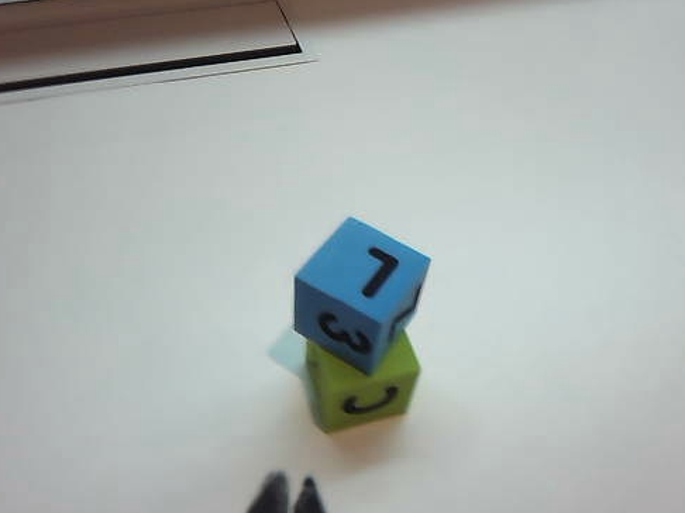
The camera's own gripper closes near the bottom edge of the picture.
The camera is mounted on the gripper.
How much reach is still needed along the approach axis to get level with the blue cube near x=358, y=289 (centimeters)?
19.3 cm
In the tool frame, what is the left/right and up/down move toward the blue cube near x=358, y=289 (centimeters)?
Right: 0.9 cm, down: 8.7 cm
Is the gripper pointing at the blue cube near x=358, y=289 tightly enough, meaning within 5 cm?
No
